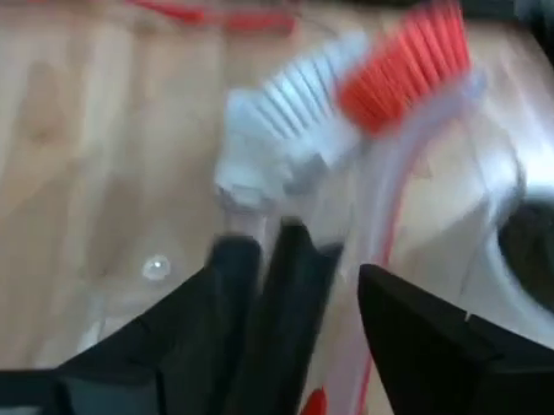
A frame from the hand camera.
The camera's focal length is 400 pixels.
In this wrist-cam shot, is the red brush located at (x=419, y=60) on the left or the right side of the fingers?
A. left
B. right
B
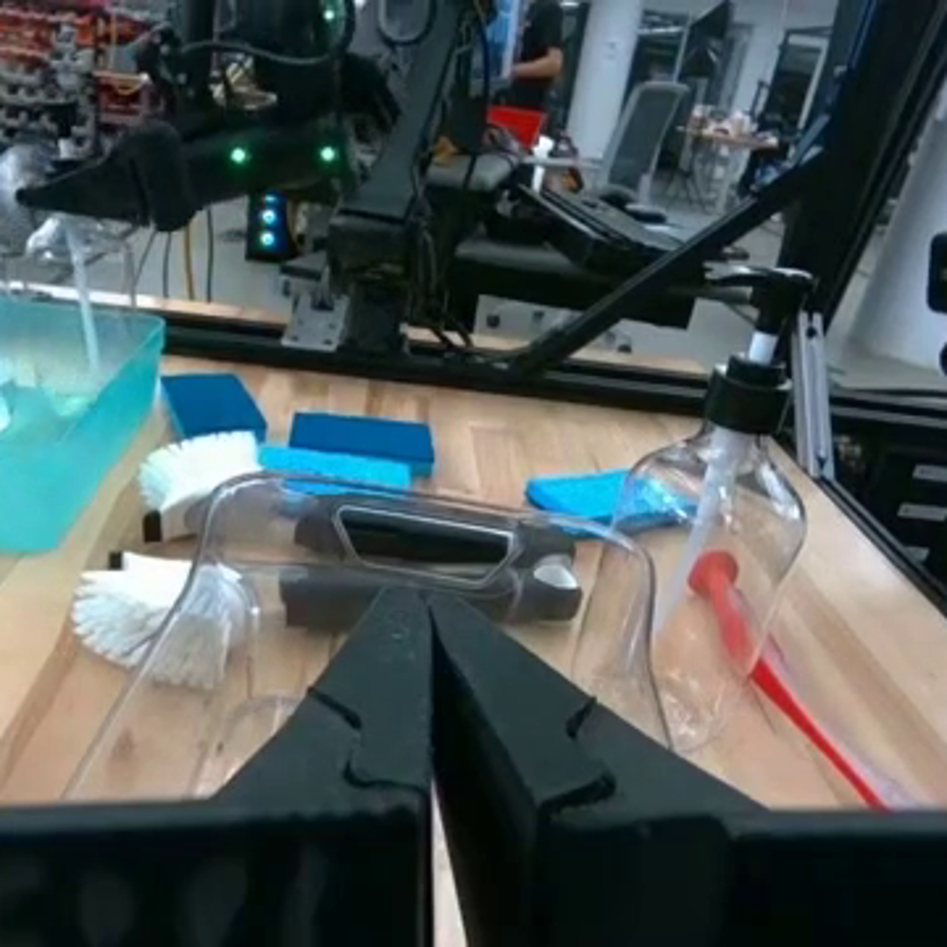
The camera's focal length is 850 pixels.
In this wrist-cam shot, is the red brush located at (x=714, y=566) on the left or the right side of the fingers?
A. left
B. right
B
